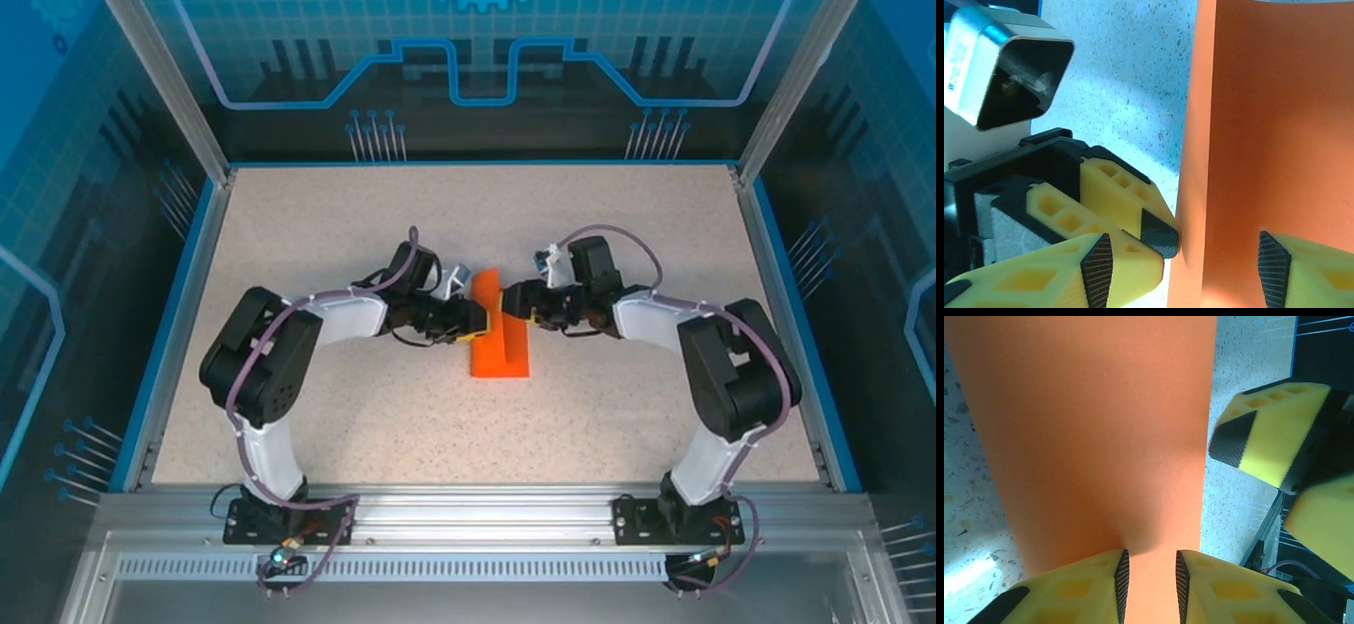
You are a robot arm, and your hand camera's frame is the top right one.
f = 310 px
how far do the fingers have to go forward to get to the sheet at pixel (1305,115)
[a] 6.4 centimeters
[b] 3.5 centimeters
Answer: a
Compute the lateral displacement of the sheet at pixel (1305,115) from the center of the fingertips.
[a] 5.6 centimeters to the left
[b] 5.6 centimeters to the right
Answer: b
